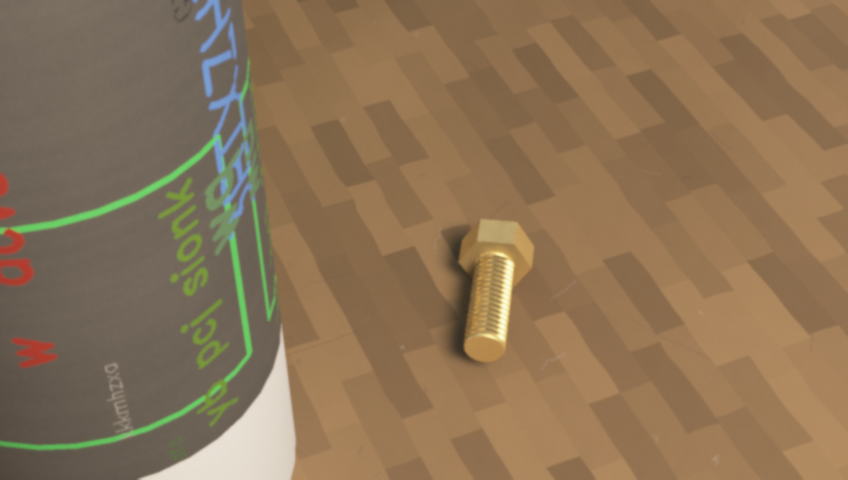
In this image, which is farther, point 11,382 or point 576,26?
point 576,26

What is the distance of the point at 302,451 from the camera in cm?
32.9

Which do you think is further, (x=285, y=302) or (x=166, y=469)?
(x=285, y=302)

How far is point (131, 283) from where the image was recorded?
242mm

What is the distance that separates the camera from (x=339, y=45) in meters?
0.436

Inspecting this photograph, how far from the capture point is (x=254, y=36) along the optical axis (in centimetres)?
44.0

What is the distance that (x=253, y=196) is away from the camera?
10.36 inches

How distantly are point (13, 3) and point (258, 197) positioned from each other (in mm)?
77

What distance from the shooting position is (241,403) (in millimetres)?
283

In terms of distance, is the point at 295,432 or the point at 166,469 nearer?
the point at 166,469

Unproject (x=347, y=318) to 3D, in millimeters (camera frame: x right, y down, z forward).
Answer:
(-19, 19, 357)

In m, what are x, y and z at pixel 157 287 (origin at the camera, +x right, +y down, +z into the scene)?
(-0.045, 0.008, 0.246)

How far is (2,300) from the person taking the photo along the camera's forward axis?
23.7cm

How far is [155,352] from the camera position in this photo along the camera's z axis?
0.255 m

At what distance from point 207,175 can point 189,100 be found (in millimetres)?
17

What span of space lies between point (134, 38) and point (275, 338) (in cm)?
9.5

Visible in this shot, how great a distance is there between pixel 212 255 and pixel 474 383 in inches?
4.18
